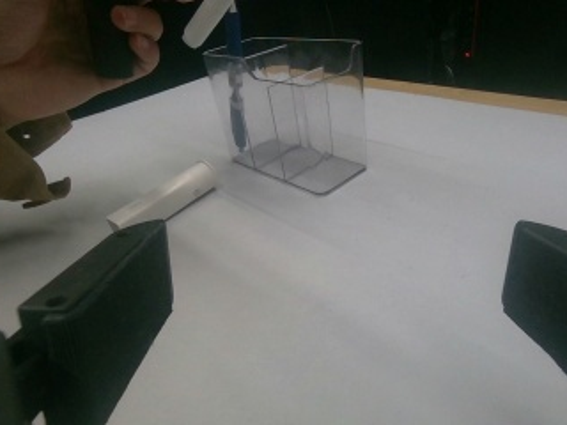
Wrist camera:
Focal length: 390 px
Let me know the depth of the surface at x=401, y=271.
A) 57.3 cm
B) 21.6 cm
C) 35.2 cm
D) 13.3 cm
B
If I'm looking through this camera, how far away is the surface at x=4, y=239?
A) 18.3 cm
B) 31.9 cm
B
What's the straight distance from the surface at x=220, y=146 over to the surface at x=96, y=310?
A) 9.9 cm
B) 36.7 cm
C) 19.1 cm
B
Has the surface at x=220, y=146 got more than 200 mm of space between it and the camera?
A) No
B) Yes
B
